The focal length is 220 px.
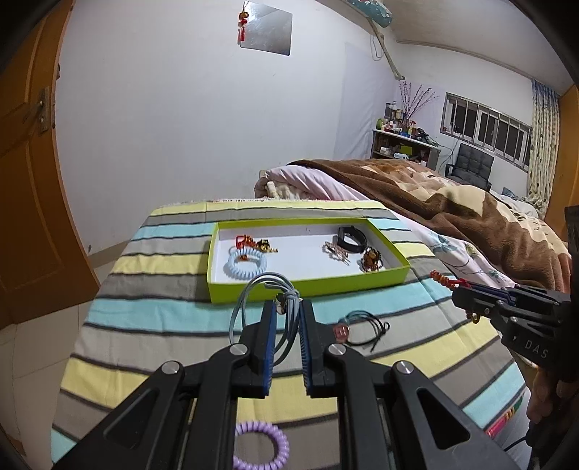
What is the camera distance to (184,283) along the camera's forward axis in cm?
27.6

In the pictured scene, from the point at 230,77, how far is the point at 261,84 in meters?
0.23

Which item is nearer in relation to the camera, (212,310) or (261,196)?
(212,310)

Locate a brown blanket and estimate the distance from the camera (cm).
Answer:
(452,203), 64.1 cm

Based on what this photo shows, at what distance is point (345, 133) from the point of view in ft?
6.12

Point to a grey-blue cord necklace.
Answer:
(253,293)

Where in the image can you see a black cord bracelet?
[362,327]

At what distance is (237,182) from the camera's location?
1435 millimetres

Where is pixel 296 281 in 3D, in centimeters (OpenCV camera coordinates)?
(1.1, 3.8, 25.3)

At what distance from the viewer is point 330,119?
65.63 inches

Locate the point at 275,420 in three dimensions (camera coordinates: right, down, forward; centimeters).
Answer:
(-0.9, 14.7, 14.8)

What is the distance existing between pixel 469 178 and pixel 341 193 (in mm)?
2076

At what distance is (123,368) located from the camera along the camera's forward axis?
6.26 inches

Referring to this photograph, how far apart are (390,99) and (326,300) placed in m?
2.87

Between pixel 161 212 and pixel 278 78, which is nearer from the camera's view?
pixel 161 212

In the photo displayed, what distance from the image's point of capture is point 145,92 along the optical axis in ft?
2.50

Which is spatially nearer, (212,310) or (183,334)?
(183,334)

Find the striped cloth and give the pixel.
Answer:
[162,311]

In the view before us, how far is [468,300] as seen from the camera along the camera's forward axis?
0.13 meters

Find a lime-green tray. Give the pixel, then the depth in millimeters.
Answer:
(311, 287), 265 millimeters

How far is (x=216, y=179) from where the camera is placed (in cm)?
132.2

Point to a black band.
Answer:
(350, 239)

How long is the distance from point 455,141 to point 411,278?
2572 millimetres
